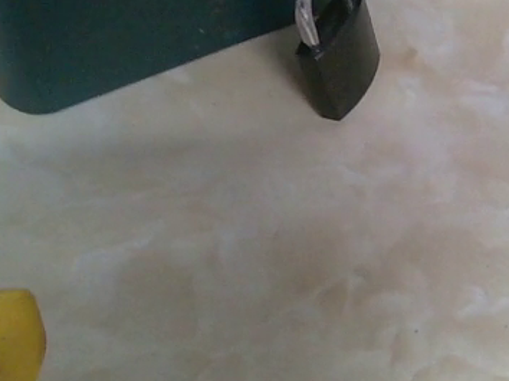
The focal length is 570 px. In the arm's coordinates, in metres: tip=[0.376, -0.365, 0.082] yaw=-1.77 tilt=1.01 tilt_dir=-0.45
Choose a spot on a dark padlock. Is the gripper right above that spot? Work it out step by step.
Dark padlock: at (337, 51)
Spot straight below the gripper: (232, 361)
Gap right in the image ~ 0.018 m
Gap up in the image ~ 0.083 m
Image right, in the arm's axes = (cos(yaw), sin(yaw)) = (cos(-1.77), sin(-1.77)) = (-0.198, -0.980)
Image up, in the arm's axes = (-sin(yaw), cos(yaw)) = (0.980, -0.198)
Move = gap right * image right + gap up * image up = 0.018 * (-0.198, -0.980) + 0.083 * (0.980, -0.198) = (0.078, -0.034) m
Goal = tip + move = (0.376, -0.365) + (0.078, -0.034) = (0.454, -0.399) m
Length of the move = sqrt(0.078**2 + (-0.034)**2) = 0.085 m
Lined up (within 0.02 m)? 0.085 >= 0.02, so no
